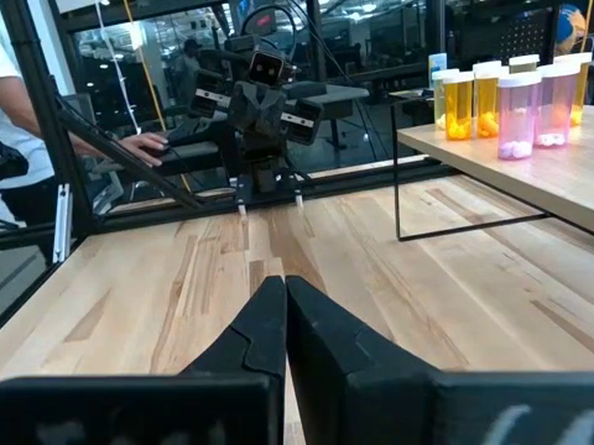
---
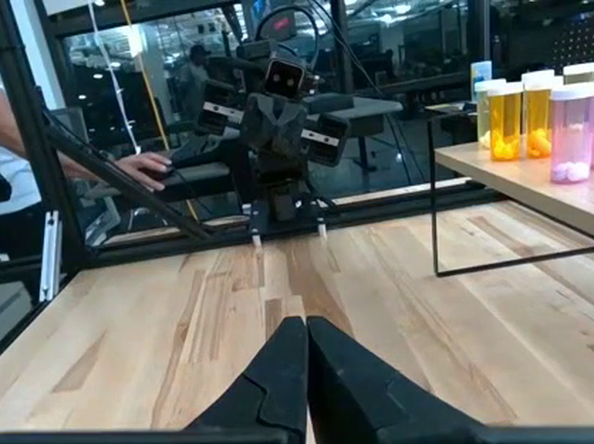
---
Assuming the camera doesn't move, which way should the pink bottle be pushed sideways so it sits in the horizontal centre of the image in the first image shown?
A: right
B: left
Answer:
B
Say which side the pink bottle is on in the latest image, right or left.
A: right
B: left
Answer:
A
